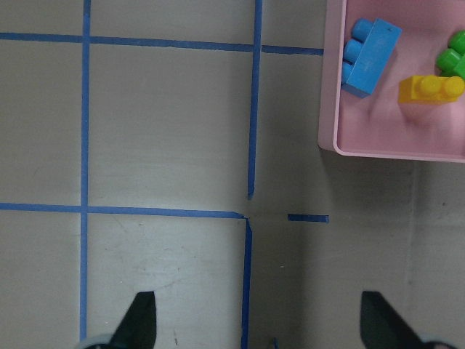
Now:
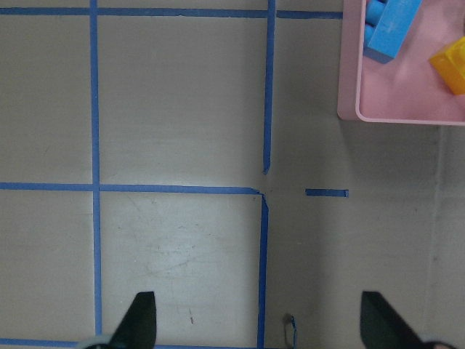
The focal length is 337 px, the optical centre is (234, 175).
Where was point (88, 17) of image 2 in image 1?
[80, 44]
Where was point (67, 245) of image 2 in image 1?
[54, 266]
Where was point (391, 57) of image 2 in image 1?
[368, 93]
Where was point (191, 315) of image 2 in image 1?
[175, 337]
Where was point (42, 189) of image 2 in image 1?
[30, 210]
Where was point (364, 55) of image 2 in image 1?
[342, 90]
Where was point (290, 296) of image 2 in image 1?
[272, 318]
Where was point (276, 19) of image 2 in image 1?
[261, 53]
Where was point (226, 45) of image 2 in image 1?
[214, 76]
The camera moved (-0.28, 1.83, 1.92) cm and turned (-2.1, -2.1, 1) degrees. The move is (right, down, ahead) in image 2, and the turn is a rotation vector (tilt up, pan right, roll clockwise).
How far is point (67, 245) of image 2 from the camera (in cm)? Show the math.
In image 1: (54, 266)
Lens distortion: small
Without the rotation = (54, 266) rotated by (2.1, 2.1, -1) degrees = (73, 254)
Parallax in y = 254 - 245 = 9 px, too small to triangulate
Depth by eye ~ 48.8 cm
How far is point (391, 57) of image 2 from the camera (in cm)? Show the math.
In image 1: (368, 93)
Lens distortion: small
Without the rotation = (368, 93) rotated by (2.1, 2.1, -1) degrees = (382, 76)
Parallax in y = 76 - 57 = 19 px
Pixels from centre = 76 - 175 = -99 px
Depth = (focal length * move down - pixels from centre * move ahead) / parallax = (337 * 1.83 - (-99) * 1.92) / 19 = (616.71 - (-190.08)) / 19 = 806.79 / 19 = 42.5 cm
